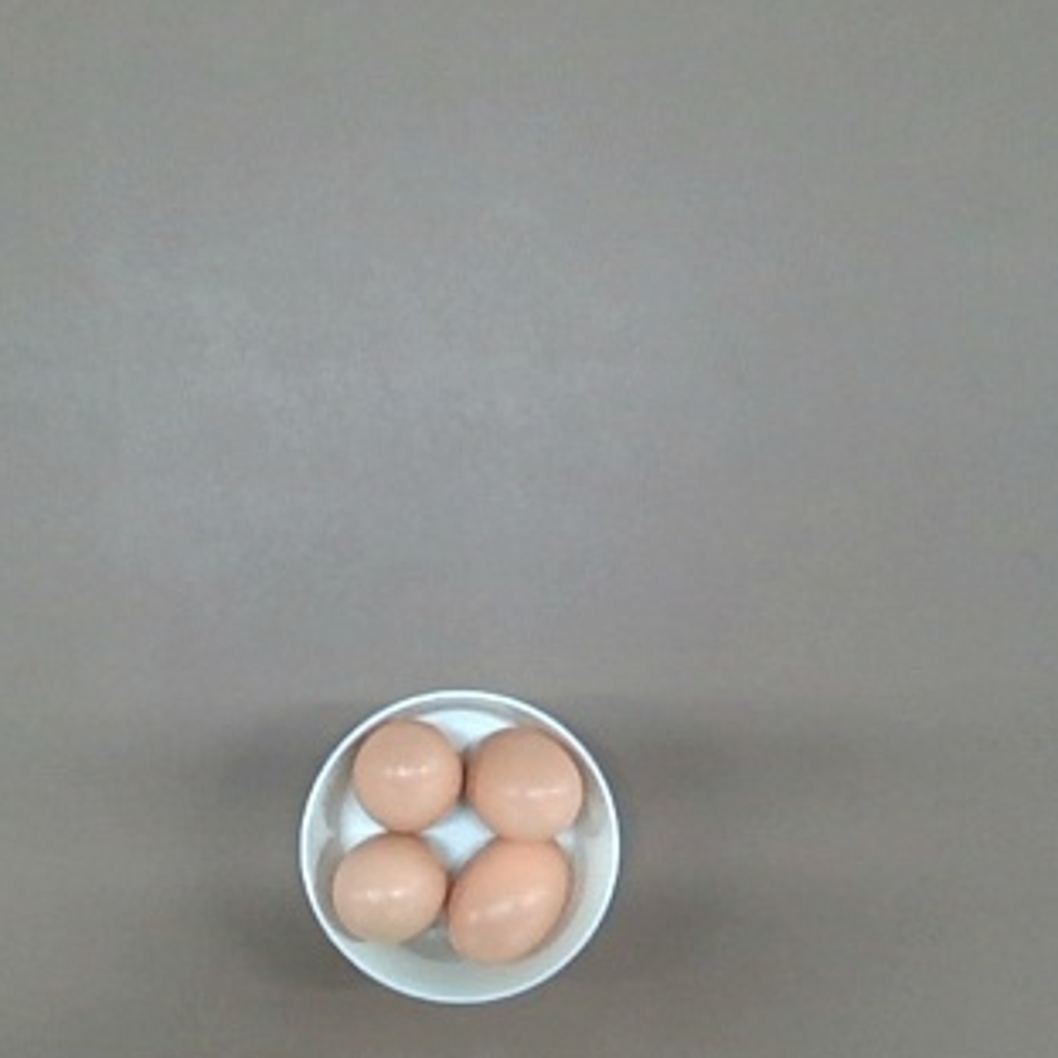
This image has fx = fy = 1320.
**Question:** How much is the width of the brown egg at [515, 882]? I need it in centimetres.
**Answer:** About 4.4 cm across.

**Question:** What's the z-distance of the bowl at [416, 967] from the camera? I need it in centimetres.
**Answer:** Around 50.6 cm.

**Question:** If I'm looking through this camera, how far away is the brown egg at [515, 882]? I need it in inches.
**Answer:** It's 19.4 in away.

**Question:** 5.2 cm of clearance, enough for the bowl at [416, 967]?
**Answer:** no

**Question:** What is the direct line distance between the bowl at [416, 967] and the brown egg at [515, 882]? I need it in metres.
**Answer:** approx 0.052 m

